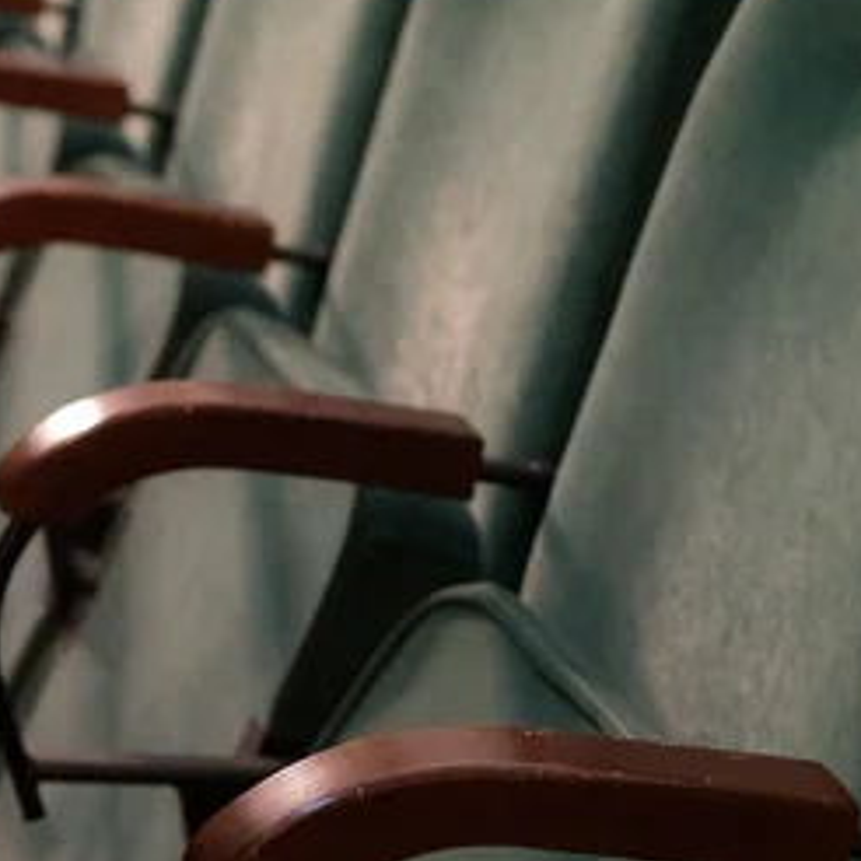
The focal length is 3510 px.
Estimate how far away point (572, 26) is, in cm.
186.9
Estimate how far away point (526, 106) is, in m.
1.889
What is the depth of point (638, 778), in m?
1.420
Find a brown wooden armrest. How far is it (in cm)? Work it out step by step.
Pixel: (509, 806)
Edges: (187, 848), (852, 799)
Size in the image = sqrt((852 - 187)^2 + (848 - 799)^2) = 667 px
Physical size: about 26.9 cm
Distance from the camera = focal length * physical size / size in the image = 3510 * 26.9 / 667 = 141.6 cm
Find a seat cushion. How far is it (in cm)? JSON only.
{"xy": [187, 684], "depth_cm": 193.2}
